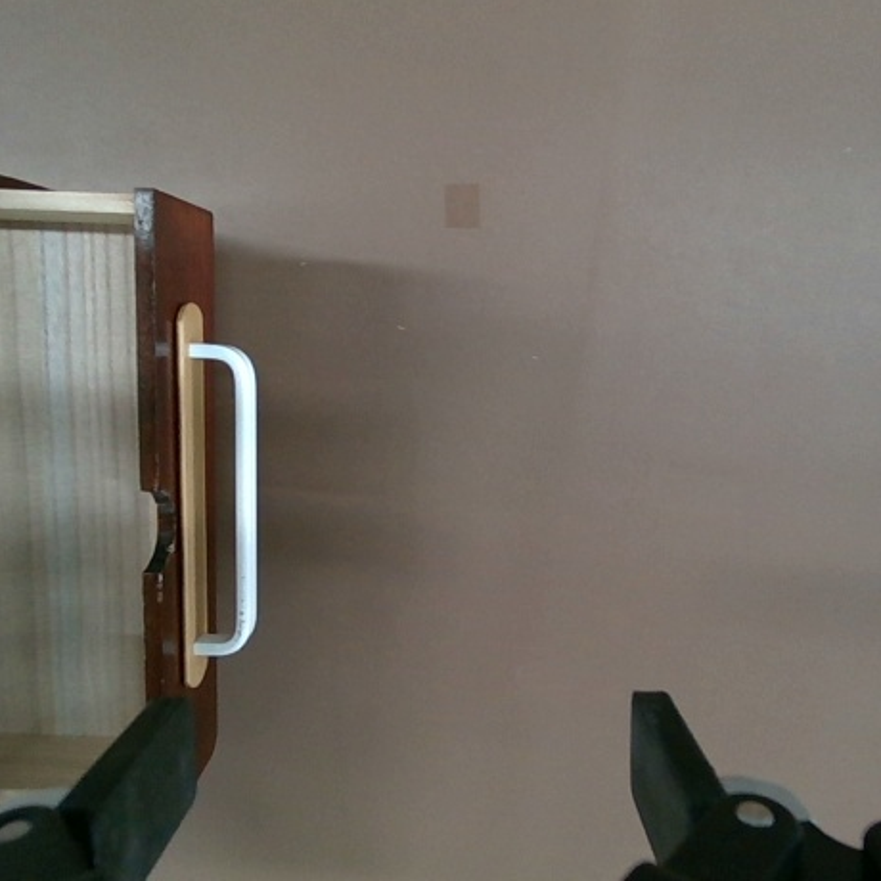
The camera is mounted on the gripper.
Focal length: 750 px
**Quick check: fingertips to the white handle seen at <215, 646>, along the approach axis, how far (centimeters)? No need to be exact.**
approx. 24 cm

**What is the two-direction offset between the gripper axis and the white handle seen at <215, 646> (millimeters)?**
left: 126 mm; down: 111 mm

